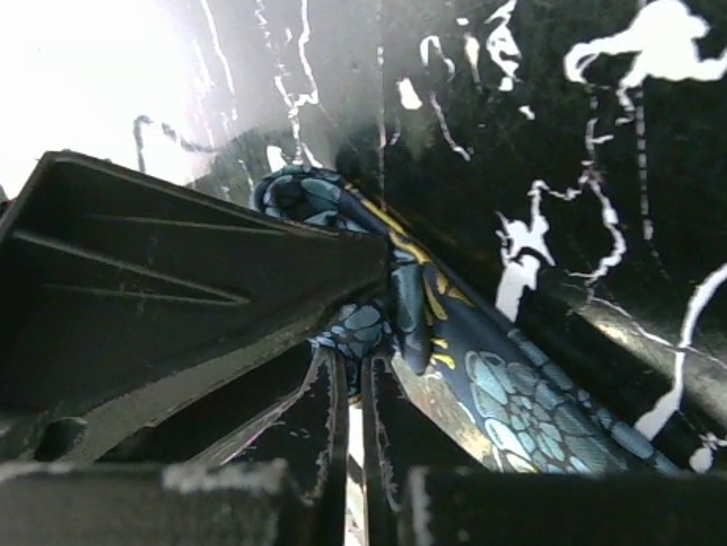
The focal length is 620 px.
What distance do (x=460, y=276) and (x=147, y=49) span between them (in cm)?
20.3

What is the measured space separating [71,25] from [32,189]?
0.34 meters

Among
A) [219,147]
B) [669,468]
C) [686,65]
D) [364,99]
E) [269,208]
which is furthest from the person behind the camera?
[219,147]

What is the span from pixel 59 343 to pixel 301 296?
0.165ft

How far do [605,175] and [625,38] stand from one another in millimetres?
20

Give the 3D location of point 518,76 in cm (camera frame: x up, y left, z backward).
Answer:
(3.0, -2.3, -9.3)

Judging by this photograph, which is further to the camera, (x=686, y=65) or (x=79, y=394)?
(x=79, y=394)

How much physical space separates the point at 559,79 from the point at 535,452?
73 millimetres

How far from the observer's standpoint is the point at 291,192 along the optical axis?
0.16 metres

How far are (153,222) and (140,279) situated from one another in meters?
0.02

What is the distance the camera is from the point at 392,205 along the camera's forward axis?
0.15 m

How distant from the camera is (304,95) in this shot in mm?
160

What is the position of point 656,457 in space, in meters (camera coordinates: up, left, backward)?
(-0.032, -0.052, -0.107)

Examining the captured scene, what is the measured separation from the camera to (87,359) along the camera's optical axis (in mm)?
122

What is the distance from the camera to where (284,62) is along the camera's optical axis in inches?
6.31

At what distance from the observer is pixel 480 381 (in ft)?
0.44

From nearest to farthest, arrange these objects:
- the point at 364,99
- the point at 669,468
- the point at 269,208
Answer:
the point at 669,468 < the point at 364,99 < the point at 269,208

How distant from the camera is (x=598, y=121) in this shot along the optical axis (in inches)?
3.35

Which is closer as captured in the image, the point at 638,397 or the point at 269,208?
the point at 638,397

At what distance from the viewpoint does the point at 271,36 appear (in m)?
0.16

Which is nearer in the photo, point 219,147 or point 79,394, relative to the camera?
point 79,394

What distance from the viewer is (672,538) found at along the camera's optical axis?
0.104 feet

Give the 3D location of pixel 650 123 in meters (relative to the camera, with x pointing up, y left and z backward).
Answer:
(0.019, -0.037, -0.078)
